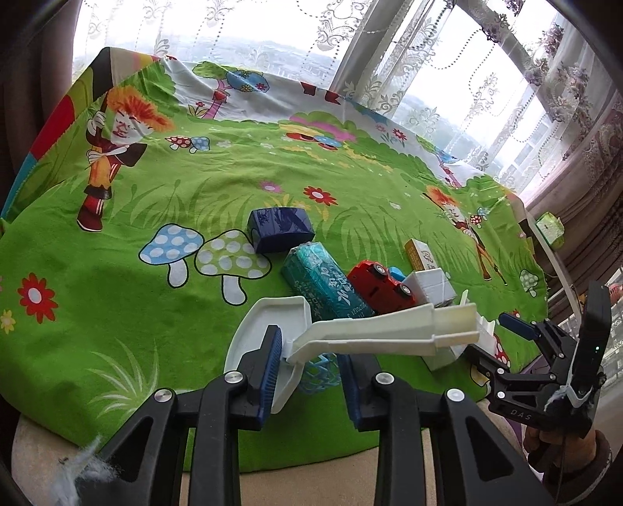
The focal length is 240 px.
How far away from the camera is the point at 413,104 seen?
490 mm

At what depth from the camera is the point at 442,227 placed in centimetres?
35.3

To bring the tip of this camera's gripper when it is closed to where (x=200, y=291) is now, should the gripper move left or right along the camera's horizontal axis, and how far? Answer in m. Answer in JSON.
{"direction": "left", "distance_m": 0.071}

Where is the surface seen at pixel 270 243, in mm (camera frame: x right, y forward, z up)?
(-28, 183, 20)

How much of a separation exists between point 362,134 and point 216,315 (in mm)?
503

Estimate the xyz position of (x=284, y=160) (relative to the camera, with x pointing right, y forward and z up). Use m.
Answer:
(-0.030, 0.296, 0.144)

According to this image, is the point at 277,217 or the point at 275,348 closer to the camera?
the point at 275,348

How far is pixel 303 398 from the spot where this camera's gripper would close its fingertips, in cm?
4.7

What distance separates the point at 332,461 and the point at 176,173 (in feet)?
0.938

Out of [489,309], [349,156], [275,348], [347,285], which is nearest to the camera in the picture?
[275,348]

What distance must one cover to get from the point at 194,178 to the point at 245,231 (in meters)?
0.090

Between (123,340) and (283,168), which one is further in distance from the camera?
(283,168)

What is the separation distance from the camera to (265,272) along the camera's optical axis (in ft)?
0.593

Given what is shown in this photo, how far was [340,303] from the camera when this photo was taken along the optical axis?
0.154 meters

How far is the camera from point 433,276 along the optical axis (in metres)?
0.190

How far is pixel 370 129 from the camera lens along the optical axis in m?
0.491

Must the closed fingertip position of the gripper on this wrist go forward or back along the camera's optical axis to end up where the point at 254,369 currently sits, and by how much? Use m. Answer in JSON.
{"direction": "back", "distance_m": 0.049}

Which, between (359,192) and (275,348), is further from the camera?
(359,192)

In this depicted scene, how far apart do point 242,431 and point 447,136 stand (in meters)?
0.816

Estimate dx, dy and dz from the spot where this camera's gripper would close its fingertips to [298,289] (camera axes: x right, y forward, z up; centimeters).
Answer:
(-0.6, 4.0, 2.1)

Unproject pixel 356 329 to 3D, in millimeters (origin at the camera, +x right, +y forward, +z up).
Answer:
(18, 83, -21)

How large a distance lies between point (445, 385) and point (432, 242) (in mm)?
198

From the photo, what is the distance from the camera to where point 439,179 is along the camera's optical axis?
511mm

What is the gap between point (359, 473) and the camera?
4.43 inches

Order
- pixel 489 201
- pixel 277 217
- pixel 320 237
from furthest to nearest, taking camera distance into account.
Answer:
pixel 489 201 > pixel 320 237 > pixel 277 217

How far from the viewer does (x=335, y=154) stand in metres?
0.370

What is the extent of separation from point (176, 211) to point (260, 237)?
0.086 m
